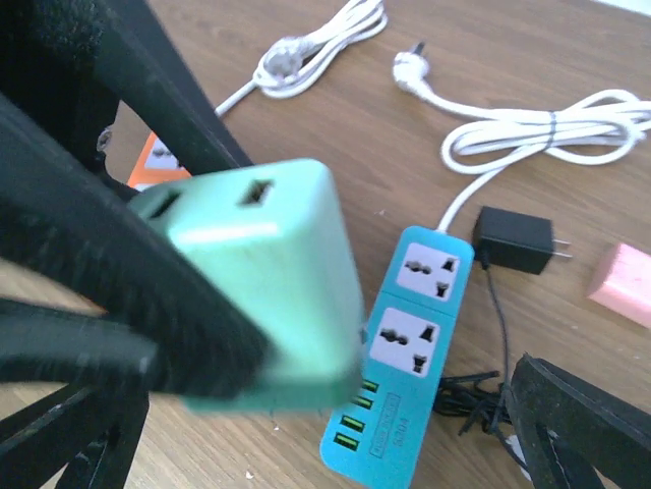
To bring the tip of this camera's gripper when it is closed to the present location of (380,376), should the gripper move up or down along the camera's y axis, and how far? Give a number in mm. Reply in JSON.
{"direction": "down", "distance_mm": 40}

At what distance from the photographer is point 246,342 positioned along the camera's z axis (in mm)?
61

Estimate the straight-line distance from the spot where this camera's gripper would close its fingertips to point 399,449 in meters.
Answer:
0.135

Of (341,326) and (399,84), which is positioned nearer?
(341,326)

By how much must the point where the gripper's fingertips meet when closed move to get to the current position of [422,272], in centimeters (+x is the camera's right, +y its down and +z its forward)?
(6.1, -1.6, 16.3)

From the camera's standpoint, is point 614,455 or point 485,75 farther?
point 485,75

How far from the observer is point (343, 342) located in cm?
6.8

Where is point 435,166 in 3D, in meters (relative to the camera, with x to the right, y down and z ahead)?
(0.093, -0.068, 0.338)

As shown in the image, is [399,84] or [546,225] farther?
[399,84]

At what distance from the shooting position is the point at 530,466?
8.7 cm

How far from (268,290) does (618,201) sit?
35.2 centimetres

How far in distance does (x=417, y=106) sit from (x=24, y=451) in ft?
1.249

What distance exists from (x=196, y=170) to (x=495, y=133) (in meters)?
0.288

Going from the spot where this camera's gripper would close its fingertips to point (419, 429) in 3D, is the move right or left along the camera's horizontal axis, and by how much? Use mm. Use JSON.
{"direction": "right", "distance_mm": 48}

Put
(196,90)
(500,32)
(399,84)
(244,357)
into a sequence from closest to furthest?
(244,357) → (196,90) → (399,84) → (500,32)

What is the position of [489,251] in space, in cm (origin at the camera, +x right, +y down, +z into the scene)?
(11.2, 0.3, 27.2)

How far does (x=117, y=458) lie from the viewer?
0.275ft

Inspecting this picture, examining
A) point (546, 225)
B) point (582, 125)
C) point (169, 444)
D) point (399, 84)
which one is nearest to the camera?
point (169, 444)

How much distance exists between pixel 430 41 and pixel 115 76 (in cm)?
42.5

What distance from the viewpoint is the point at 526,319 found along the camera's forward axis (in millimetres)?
267

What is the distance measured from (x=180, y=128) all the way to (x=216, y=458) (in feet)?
0.701

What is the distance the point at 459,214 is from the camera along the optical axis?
1.025ft

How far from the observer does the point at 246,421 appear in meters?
0.242

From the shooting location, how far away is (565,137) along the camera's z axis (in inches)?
12.31

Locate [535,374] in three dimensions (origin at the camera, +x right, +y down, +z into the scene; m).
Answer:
(0.045, 0.027, 0.084)

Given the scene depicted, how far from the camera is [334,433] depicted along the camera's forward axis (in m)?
0.209
